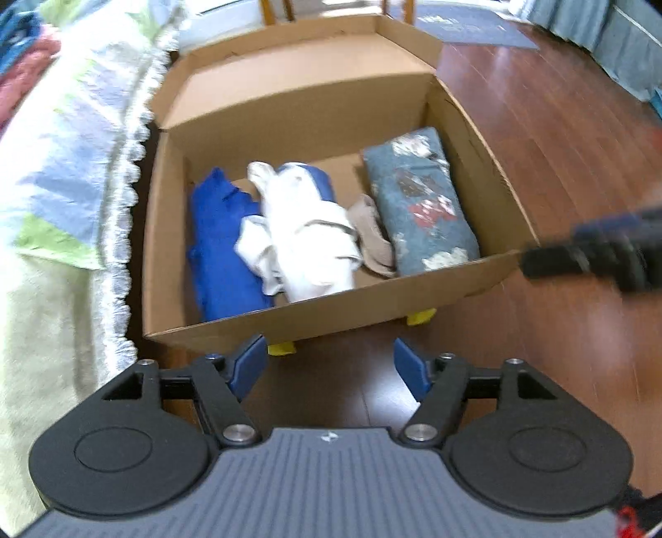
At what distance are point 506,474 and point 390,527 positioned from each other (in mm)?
25

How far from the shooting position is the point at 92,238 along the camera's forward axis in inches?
11.69

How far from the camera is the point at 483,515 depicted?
0.04 m

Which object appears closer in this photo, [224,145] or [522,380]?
[522,380]

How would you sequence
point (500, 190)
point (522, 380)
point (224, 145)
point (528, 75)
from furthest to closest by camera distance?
point (528, 75), point (224, 145), point (500, 190), point (522, 380)

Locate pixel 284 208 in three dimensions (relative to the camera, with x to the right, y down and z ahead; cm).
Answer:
(-4.7, -6.1, 29.6)

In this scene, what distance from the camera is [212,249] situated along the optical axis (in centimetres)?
29.7

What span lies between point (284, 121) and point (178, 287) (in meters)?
0.21

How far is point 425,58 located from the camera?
30.0cm

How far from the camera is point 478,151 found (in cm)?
25.5

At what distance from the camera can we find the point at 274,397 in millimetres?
396

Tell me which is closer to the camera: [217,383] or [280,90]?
[217,383]

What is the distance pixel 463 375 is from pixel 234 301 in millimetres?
235

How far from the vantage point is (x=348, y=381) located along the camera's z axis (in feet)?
1.30

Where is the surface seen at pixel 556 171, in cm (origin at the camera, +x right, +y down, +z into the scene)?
(51.9, -23.2, 55.8)

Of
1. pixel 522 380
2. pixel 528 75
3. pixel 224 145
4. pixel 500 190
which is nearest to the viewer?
pixel 522 380

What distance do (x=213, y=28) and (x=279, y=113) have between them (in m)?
1.06

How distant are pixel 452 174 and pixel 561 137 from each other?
605 mm

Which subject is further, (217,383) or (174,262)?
(174,262)

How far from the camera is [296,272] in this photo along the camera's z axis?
0.28 m

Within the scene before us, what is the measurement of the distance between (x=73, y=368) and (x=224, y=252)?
0.21 m

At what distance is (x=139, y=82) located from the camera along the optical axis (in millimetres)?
441

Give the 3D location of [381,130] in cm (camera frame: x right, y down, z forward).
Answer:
(5.9, -17.2, 34.9)
